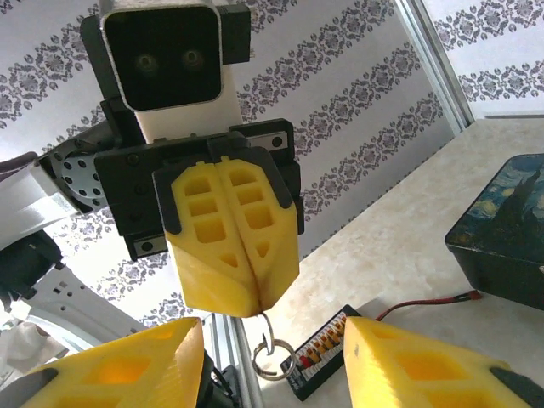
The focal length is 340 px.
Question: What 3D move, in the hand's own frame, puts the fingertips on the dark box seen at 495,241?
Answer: 25 cm right; 12 cm down; 24 cm forward.

